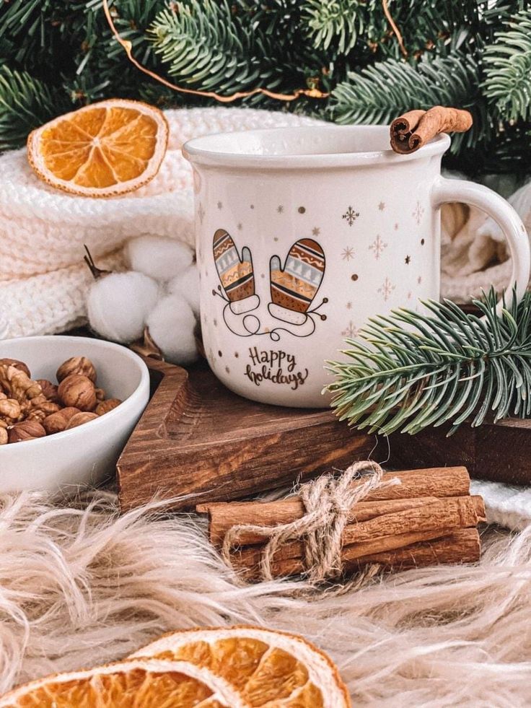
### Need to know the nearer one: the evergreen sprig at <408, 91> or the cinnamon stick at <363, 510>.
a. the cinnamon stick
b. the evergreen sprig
a.

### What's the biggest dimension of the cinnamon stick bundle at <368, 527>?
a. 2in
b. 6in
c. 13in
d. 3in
d.

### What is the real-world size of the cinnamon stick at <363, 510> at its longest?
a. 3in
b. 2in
a.

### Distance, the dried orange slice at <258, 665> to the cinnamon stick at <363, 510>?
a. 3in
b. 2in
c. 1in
a.

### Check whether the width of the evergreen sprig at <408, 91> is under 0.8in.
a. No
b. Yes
a.

